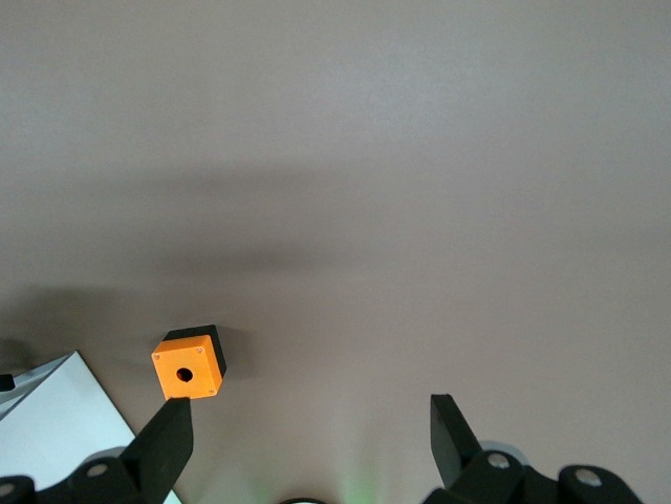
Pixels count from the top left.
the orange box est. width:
89 mm
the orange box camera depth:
565 mm
